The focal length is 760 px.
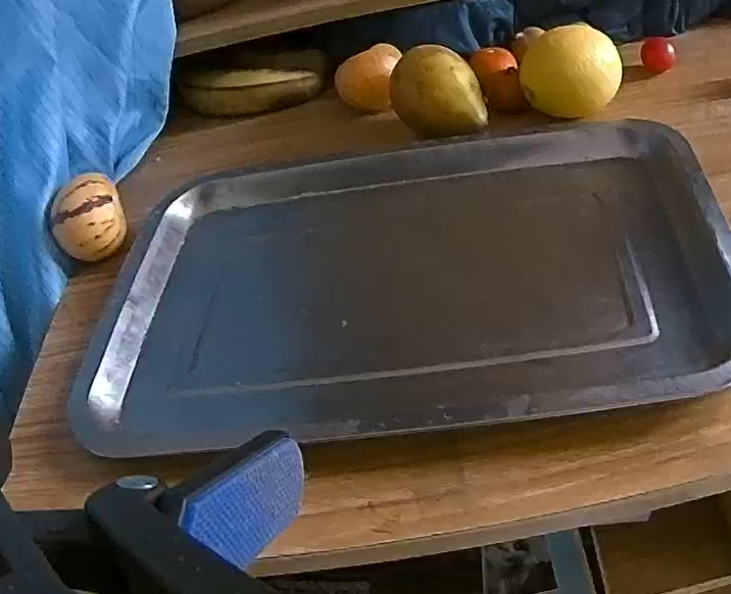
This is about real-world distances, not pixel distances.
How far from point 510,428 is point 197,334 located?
163 mm

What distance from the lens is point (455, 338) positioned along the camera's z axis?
0.321 metres

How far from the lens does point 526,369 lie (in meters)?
0.299

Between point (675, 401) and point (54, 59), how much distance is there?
1.257 ft

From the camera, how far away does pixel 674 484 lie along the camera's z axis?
24.2 centimetres

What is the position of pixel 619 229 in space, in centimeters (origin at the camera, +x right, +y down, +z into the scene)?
(12.0, -3.2, 34.7)

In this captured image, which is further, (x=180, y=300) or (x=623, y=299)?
(x=180, y=300)

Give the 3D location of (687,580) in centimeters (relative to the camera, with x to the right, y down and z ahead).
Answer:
(15.7, 14.8, 34.7)

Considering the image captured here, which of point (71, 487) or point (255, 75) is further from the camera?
point (255, 75)

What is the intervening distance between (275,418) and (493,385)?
0.089m

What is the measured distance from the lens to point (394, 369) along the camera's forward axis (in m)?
0.317

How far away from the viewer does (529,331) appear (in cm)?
31.4

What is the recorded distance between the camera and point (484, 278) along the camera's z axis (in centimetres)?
34.6

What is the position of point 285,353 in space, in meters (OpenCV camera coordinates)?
(-0.036, 0.025, 0.339)

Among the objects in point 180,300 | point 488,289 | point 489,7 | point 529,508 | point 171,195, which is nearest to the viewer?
point 529,508

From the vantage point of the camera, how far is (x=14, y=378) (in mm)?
433

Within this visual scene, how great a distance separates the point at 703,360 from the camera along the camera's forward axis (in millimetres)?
275

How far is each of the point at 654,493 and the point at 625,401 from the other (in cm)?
3.4

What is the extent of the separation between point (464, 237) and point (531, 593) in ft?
0.597

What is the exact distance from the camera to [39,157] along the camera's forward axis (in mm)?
420

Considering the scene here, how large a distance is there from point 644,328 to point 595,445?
0.061m

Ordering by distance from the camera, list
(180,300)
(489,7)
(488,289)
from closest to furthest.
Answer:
(488,289) → (180,300) → (489,7)

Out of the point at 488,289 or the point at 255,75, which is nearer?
the point at 488,289
